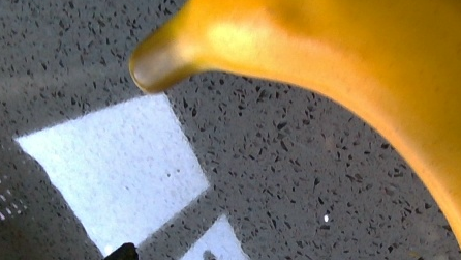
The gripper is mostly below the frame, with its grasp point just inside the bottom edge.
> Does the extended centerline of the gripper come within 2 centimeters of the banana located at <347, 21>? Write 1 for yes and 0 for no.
0
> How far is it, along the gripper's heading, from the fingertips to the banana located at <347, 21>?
0.018 meters forward.
